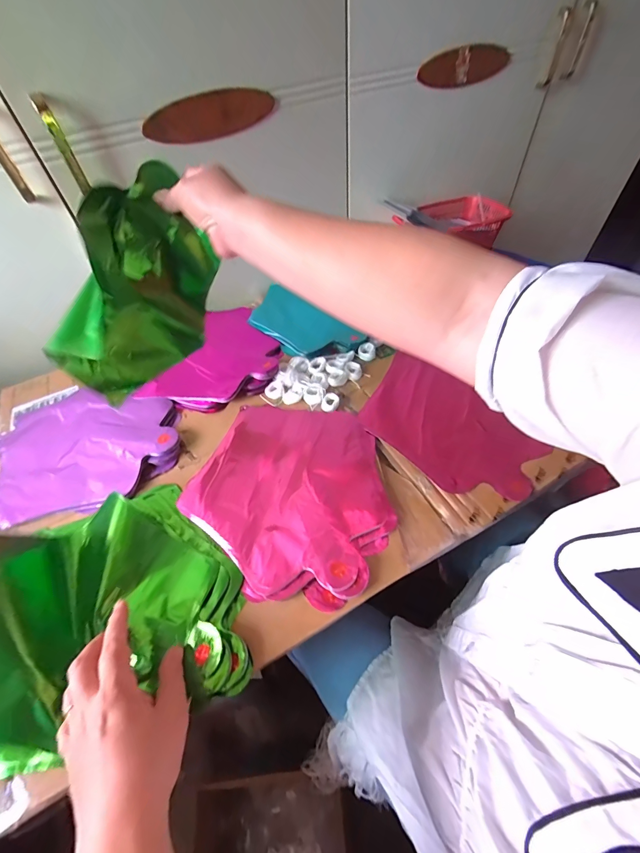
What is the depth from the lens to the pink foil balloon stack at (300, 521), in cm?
40.9
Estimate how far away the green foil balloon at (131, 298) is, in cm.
36.4
